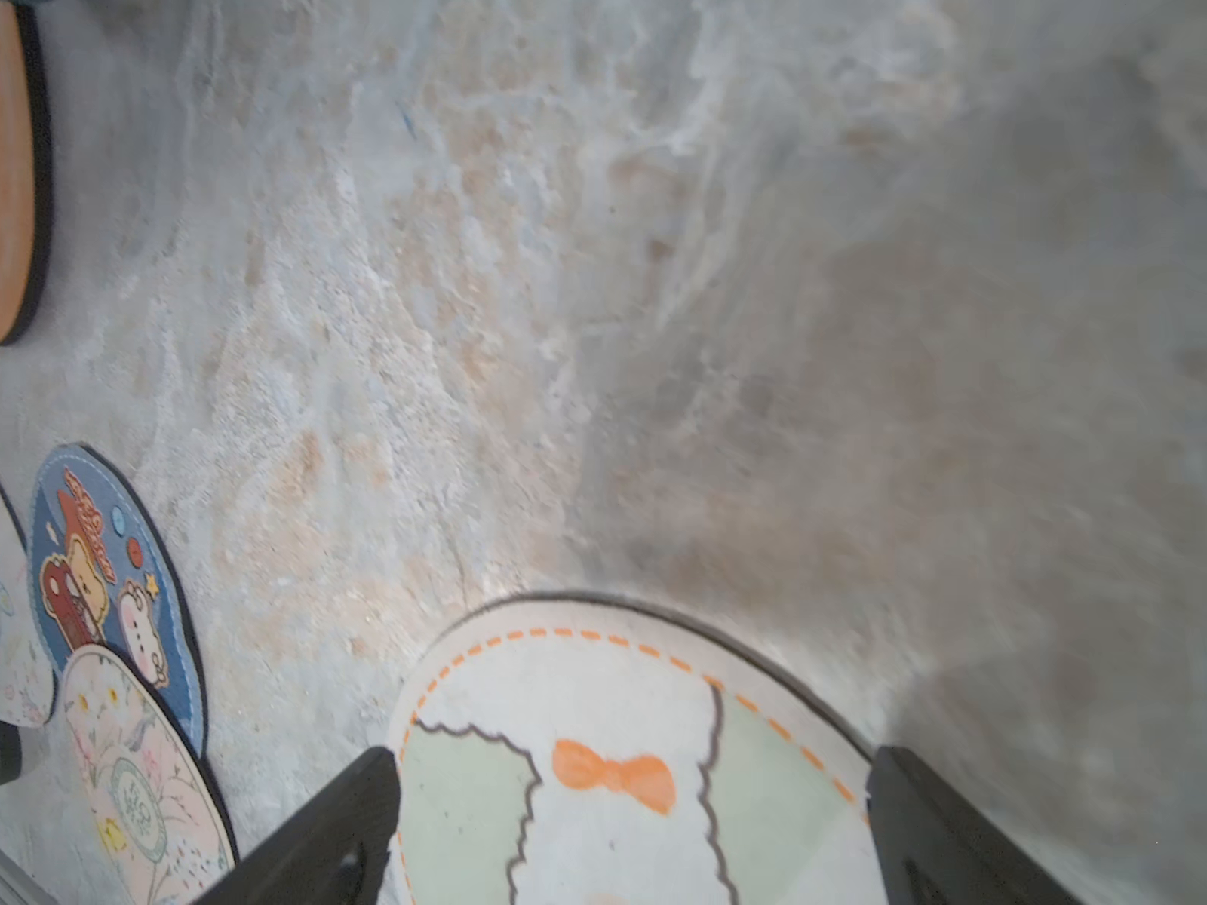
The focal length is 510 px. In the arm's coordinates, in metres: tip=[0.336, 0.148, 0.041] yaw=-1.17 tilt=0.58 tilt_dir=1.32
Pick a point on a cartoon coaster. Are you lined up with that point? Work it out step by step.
Cartoon coaster: at (616, 768)
Going straight down, the gripper lands at: (690, 692)
Offset right in the image ≈ -0.020 m
Offset up in the image ≈ -0.025 m
Image right, in the arm's axes = (cos(yaw), sin(yaw)) = (cos(-1.17), sin(-1.17)) = (0.390, -0.921)
Image up, in the arm's axes = (-sin(yaw), cos(yaw)) = (0.921, 0.390)
Move = offset right × image right + offset up × image up = -0.020 × (0.390, -0.921) + (-0.025) × (0.921, 0.390) = (-0.031, 0.009) m
Target = tip + move = (0.336, 0.148) + (-0.031, 0.009) = (0.305, 0.157) m
Distance to move = √((-0.031)² + 0.009²) = 0.032 m
Lined up (within 0.02 m)? 0.032 ≥ 0.02, so no
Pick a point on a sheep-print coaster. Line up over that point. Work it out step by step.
Sheep-print coaster: at (103, 589)
Going straight down, the gripper lands at: (690, 692)
Offset right in the image ≈ -0.327 m
Offset up in the image ≈ -0.029 m, ignoring height (the point only appears above the landing spot because of the viewpoint)
Image right, in the arm's axes = (cos(yaw), sin(yaw)) = (cos(-1.17), sin(-1.17)) = (0.390, -0.921)
Image up, in the arm's axes = (-sin(yaw), cos(yaw)) = (0.921, 0.390)
Move = offset right × image right + offset up × image up = -0.327 × (0.390, -0.921) + (-0.029) × (0.921, 0.390) = (-0.154, 0.290) m
Target = tip + move = (0.336, 0.148) + (-0.154, 0.290) = (0.182, 0.438) m
Distance to move = √((-0.154)² + 0.290²) = 0.328 m
Lined up already (within 0.02 m)? 0.328 ≥ 0.02, so no
